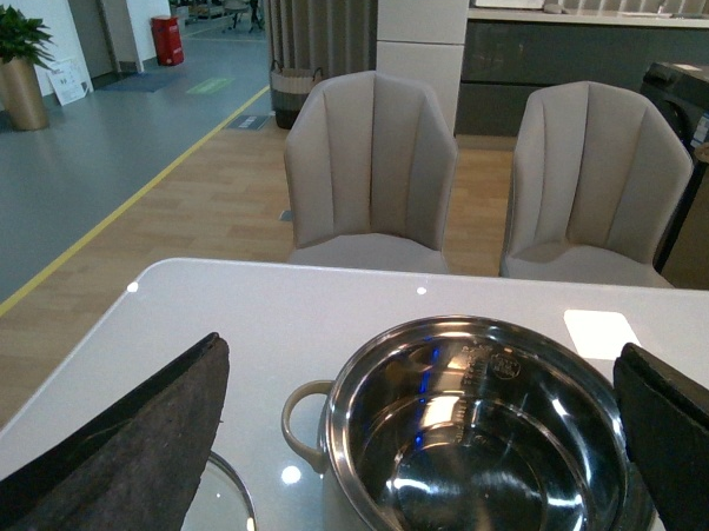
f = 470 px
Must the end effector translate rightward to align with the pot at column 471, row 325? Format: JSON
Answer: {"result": true}
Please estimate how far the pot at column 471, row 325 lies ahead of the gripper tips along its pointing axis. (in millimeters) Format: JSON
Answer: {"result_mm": 269}
